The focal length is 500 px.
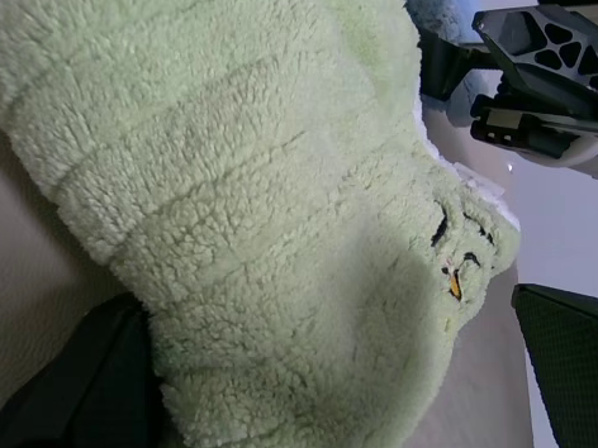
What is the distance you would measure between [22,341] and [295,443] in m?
0.050

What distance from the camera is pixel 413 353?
10.3 centimetres

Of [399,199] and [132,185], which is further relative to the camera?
[399,199]

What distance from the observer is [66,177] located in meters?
0.075

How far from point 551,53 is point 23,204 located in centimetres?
17.9

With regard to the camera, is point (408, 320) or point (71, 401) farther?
point (408, 320)

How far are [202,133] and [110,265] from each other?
0.082 ft

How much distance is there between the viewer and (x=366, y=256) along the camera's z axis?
0.100 meters

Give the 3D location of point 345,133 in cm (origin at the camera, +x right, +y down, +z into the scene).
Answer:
(0.9, -1.8, 10.2)

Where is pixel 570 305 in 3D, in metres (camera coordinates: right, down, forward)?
(0.046, 0.014, 0.083)

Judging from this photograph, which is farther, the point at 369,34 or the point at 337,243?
the point at 369,34

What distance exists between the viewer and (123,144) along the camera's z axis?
2.93 inches

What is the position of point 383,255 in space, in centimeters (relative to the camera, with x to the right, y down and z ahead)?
(1.8, 0.7, 10.4)

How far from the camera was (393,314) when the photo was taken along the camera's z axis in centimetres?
10.2

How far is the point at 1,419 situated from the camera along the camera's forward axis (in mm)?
59

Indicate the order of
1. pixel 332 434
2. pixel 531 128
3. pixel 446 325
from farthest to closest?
1. pixel 531 128
2. pixel 446 325
3. pixel 332 434

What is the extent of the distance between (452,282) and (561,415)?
0.147 ft

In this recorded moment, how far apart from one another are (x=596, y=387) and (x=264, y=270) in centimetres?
5.3

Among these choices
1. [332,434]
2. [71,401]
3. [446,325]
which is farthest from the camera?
[446,325]

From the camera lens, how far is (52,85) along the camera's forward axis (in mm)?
73

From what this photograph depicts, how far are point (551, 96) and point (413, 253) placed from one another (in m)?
0.114

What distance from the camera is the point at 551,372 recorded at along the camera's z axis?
0.282 feet

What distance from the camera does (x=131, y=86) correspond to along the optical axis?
7.5 cm
